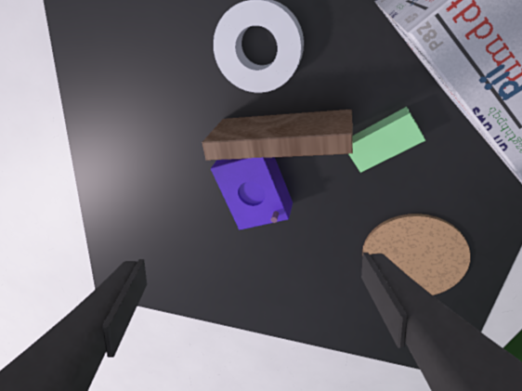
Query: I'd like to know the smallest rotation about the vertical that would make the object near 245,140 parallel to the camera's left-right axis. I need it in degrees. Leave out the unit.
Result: 8
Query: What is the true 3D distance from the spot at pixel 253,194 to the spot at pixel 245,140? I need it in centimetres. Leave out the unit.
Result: 7.1
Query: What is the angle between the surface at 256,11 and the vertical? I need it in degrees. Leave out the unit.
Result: 90
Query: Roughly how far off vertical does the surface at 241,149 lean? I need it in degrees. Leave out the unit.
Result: 90
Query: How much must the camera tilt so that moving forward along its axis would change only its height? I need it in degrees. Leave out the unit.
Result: 32
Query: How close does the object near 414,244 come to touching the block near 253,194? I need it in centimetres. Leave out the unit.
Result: 7.5
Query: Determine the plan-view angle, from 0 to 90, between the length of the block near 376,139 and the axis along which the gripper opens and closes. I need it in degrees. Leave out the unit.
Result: 35
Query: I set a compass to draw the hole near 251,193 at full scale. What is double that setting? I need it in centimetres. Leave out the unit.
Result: 2.4
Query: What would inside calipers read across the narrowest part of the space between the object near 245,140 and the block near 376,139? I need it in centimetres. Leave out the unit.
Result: 0.7
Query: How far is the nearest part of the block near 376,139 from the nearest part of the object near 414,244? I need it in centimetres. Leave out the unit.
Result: 6.0
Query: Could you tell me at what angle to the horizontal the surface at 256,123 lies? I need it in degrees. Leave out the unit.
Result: 90
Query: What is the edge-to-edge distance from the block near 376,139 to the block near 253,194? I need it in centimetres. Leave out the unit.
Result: 6.2
